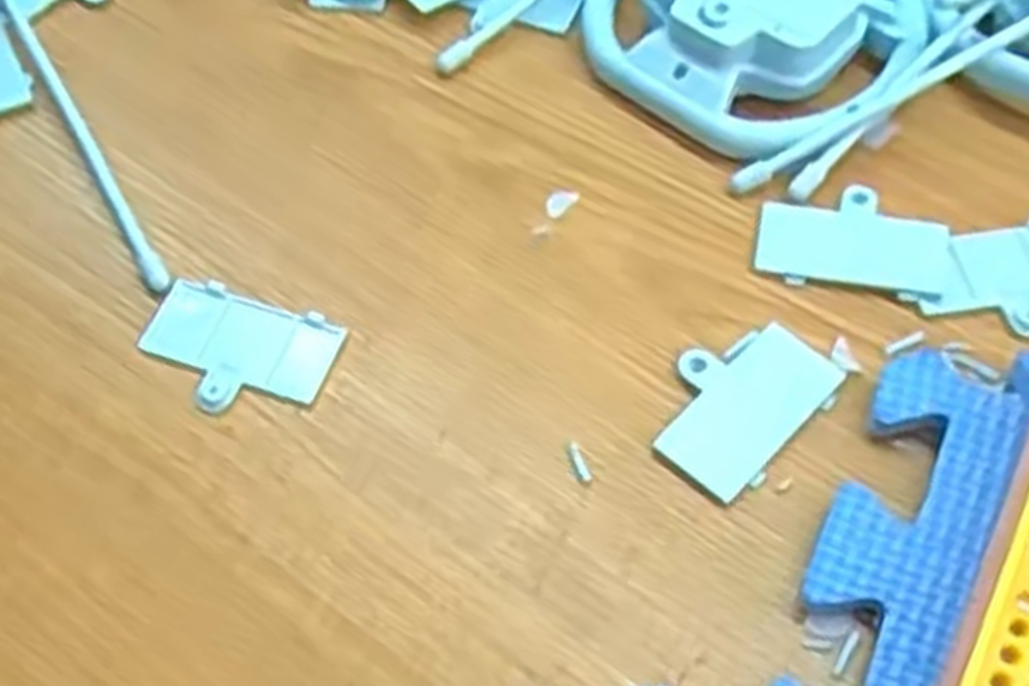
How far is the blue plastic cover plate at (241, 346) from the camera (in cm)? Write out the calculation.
Edge pixels: (144, 327), (325, 382)
Physical span ≈ 5.2 cm
Span in pixels = √((325 − 144)² + (382 − 327)²) = 189 px
Focal length ≈ 1290 px
Depth = focal length × physical span / span in pixels = 1290 × 5.2 / 189 = 35.5 cm
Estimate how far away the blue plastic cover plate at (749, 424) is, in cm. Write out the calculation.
Edge pixels: (796, 336), (674, 469)
Physical span ≈ 4.8 cm
Span in pixels = √((796 − 674)² + (469 − 336)²) = 180 px
Depth = focal length × physical span / span in pixels = 1290 × 4.8 / 180 = 34.4 cm
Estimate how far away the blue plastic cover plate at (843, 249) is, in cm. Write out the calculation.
Edge pixels: (756, 228), (954, 261)
Physical span ≈ 5.8 cm
Span in pixels = √((954 − 756)² + (261 − 228)²) = 201 px
Depth = focal length × physical span / span in pixels = 1290 × 5.8 / 201 = 37.2 cm
